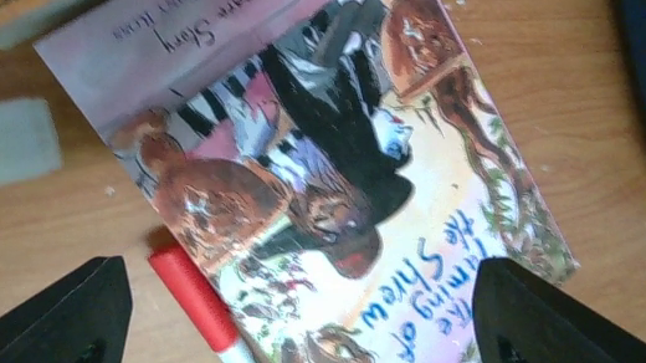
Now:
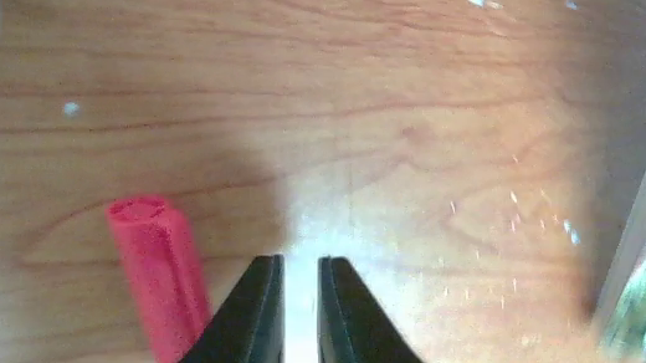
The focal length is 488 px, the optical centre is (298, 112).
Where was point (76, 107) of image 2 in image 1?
[112, 189]
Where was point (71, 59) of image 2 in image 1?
[108, 165]
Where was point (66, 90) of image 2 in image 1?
[108, 183]
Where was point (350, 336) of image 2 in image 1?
on the gripper
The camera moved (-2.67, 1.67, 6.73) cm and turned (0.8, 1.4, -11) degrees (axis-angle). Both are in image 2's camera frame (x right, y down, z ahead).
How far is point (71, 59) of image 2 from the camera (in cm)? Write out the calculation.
Same point in image 1: (108, 165)
Lens distortion: small
Corrected for the turn = (108, 165) rotated by (-0.8, -1.4, 11) degrees = (87, 134)
Disparity in y = 134 - 59 = 75 px
Pixels from centre = 134 - 112 = 22 px
Depth = (focal length * move down - pixels from centre * move ahead) / disparity = (488 * 1.67 - 22 * 6.73) / 75 = (814.96 - 148.06) / 75 = 666.9 / 75 = 8.9 cm
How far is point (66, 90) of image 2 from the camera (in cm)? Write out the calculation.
Same point in image 1: (108, 183)
Lens distortion: small
Corrected for the turn = (108, 183) rotated by (-0.8, -1.4, 11) degrees = (83, 151)
Disparity in y = 151 - 90 = 61 px
Pixels from centre = 151 - 112 = 39 px
Depth = (focal length * move down - pixels from centre * move ahead) / disparity = (488 * 1.67 - 39 * 6.73) / 61 = (814.96 - 262.47) / 61 = 552.49 / 61 = 9.1 cm
